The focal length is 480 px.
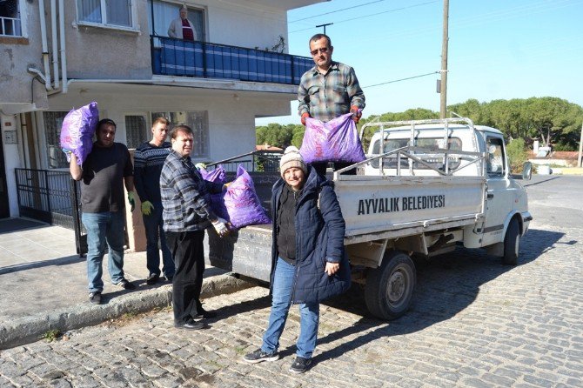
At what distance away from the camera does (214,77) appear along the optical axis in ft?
38.2

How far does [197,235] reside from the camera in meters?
4.44

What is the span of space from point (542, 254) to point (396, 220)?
473 centimetres

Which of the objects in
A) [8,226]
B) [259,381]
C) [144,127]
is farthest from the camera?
[144,127]

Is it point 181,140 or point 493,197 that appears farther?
point 493,197

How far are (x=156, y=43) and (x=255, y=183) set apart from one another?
6.08 m

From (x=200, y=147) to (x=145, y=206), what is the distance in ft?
27.2

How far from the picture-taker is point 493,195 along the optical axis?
6590mm

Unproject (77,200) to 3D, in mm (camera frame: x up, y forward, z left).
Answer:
(-82, 6020, 2695)

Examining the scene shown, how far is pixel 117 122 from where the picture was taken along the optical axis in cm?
1116

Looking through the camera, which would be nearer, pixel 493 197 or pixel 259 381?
pixel 259 381

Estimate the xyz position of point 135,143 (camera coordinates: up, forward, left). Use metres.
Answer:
(1.25, 11.94, 3.89)

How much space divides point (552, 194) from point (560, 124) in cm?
4342

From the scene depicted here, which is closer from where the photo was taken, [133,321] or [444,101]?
[133,321]

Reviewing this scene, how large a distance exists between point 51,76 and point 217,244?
6114 mm

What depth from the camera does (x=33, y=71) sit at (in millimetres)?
8484

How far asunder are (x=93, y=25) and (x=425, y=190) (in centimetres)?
741

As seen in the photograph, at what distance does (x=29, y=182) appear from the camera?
936 cm

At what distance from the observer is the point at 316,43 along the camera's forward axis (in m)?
4.94

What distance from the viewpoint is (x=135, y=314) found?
4930mm

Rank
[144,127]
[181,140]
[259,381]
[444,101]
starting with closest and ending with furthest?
1. [259,381]
2. [181,140]
3. [144,127]
4. [444,101]

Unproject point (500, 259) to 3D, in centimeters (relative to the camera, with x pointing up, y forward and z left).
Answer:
(-106, 771, -337)

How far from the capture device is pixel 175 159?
428cm
